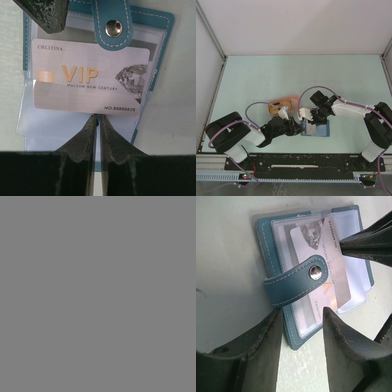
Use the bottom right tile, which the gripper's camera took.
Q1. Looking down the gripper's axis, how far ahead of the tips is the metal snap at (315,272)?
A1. approximately 1.4 centimeters

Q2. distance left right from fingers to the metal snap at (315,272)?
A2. right by 1.0 centimeters

